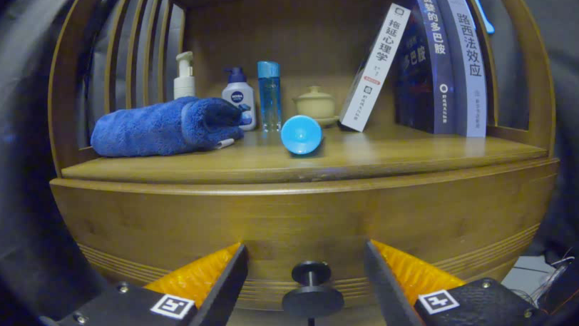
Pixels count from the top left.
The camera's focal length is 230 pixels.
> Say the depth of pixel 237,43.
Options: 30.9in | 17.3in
17.3in
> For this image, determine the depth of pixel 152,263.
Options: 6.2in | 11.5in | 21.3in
6.2in
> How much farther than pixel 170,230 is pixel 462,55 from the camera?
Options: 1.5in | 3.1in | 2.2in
2.2in
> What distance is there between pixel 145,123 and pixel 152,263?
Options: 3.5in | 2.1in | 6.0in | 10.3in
6.0in
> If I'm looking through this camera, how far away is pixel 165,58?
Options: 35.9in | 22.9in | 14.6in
14.6in
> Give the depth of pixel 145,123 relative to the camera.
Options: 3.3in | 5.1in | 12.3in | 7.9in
7.9in
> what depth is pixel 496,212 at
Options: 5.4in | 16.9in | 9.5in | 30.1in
5.4in
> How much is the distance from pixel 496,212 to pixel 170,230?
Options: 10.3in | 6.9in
10.3in
